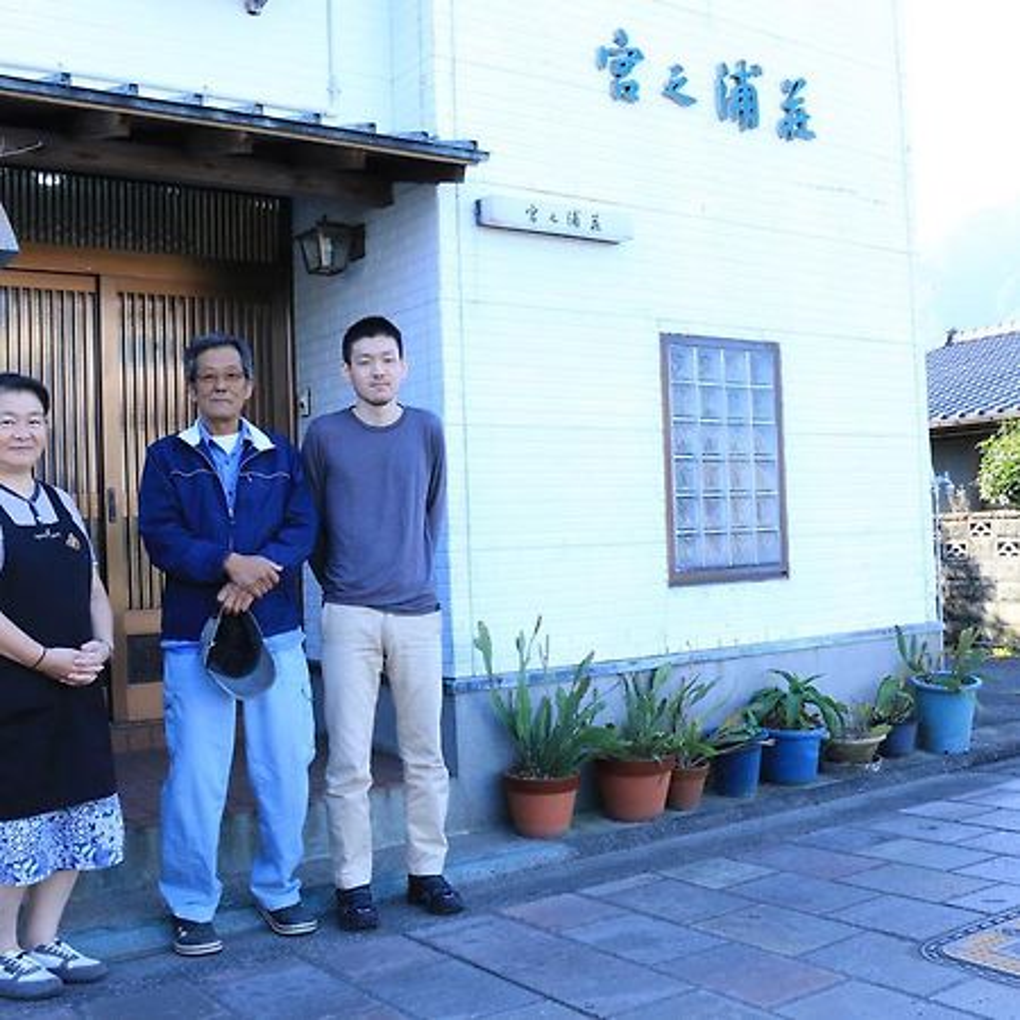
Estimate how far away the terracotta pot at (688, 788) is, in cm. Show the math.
Opposite edges: (694, 764), (682, 812)
Physical size ~ 24.5 cm
Apparent size = sqrt((694 - 682)**2 + (812 - 764)**2) = 49 px
Focal length ~ 1210 px
Distance from the camera = focal length * physical size / apparent size = 1210 * 24.5 / 49 = 605.0 cm
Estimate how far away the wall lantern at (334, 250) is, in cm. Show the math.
Opposite edges: (294, 240), (365, 240)
Physical size ~ 35.6 cm
Apparent size = 365 - 294 = 71 px
Distance from the camera = focal length * physical size / apparent size = 1210 * 35.6 / 71 = 606.7 cm
